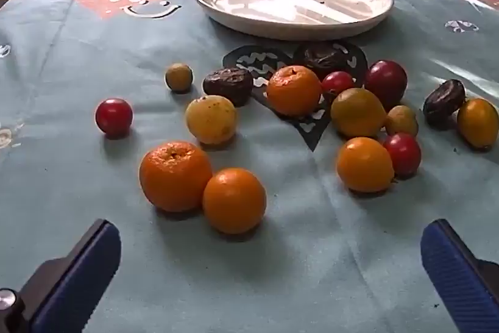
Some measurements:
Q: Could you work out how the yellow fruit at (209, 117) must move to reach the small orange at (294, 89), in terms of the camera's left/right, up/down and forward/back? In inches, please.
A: right by 2.4 in, up by 0.8 in, forward by 1.2 in
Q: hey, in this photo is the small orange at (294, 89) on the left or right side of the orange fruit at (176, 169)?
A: right
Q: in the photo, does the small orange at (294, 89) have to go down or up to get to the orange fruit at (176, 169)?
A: down
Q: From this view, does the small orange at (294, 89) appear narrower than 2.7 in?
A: yes
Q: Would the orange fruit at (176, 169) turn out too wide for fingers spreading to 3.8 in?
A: no
